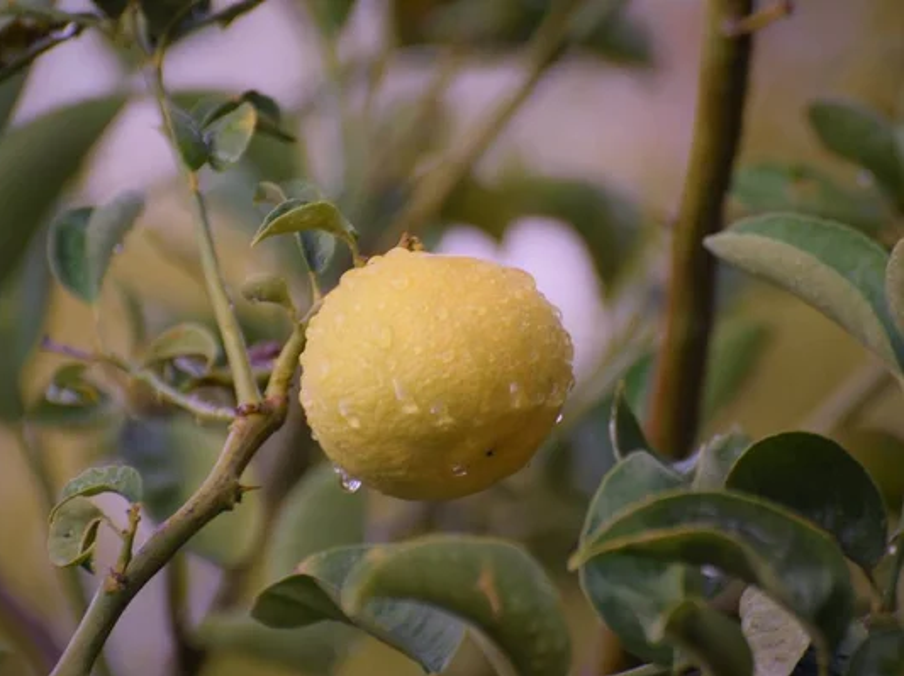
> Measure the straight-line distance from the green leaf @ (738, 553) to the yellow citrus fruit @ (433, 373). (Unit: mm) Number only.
98
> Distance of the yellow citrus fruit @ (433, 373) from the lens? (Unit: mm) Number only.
437
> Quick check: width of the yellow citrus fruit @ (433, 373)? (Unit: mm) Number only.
63
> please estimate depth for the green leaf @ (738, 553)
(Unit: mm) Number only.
371
